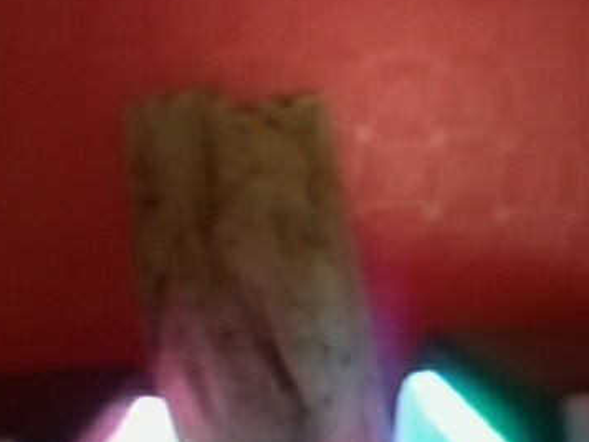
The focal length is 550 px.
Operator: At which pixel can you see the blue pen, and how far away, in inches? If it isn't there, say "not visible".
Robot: not visible
Operator: How much distance separates the camera from pixel 9,182?
Robot: Looks like 2.4 inches.
Operator: Check whether the distance from the camera to pixel 586,182 is below 5.5 inches. Answer yes or no.
Robot: yes
